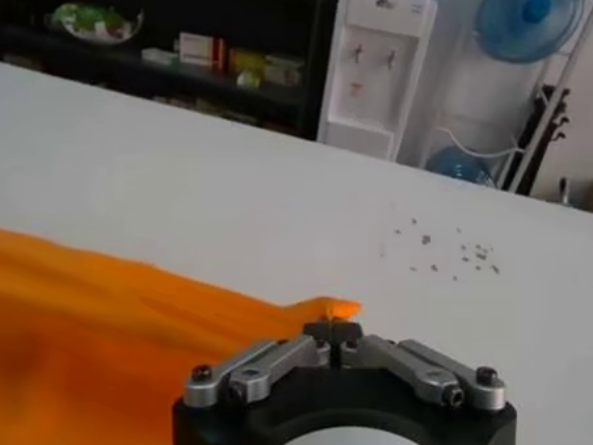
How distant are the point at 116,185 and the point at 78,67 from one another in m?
2.030

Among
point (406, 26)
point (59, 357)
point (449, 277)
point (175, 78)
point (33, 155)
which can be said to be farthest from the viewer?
point (175, 78)

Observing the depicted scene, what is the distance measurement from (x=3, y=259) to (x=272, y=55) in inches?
63.45

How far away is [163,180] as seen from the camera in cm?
45.9

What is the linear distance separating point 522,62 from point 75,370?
141.4cm

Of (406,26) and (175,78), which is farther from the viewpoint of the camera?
(175,78)

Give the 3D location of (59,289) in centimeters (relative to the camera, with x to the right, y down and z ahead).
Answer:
(-16.2, 4.6, 29.7)

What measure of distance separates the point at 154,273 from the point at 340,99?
129.5 centimetres

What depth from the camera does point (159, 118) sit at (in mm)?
575

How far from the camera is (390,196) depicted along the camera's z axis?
0.489 metres

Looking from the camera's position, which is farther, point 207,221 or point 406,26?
point 406,26

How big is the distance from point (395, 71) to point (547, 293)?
45.74 inches

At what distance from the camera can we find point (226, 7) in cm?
175.6

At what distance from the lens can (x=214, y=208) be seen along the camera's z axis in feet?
1.408

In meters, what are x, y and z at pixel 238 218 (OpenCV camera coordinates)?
(-0.057, -0.004, 0.422)

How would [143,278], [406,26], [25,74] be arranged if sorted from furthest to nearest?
[406,26], [25,74], [143,278]

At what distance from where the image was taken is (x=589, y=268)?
426 mm

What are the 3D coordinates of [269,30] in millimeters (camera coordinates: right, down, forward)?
(-108, -781, 1757)

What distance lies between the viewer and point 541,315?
36.3cm

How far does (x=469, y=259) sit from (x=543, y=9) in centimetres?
101.3

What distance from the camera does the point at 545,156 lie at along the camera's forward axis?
1763mm

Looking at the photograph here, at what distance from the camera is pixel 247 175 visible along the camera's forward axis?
488 millimetres
